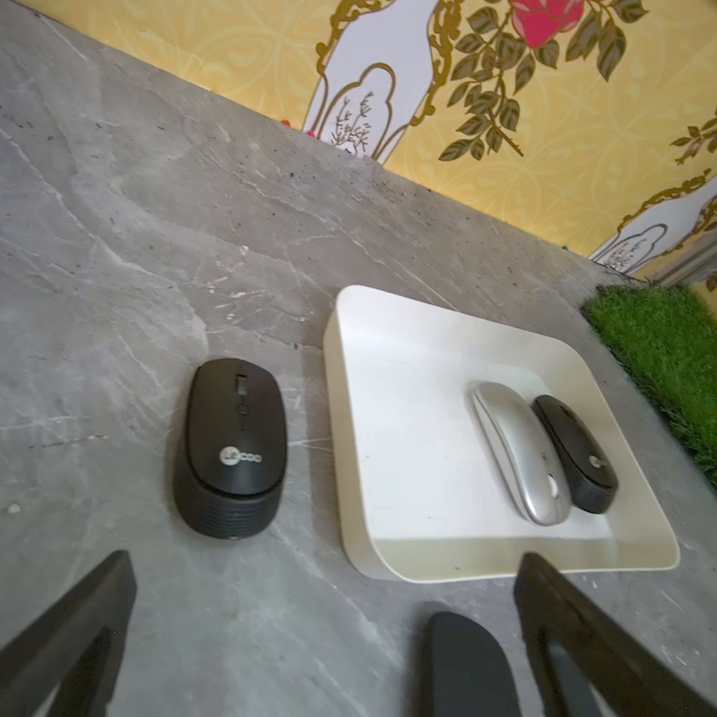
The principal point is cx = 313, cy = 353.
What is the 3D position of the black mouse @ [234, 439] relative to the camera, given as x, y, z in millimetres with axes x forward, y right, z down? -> (208, -43, 44)
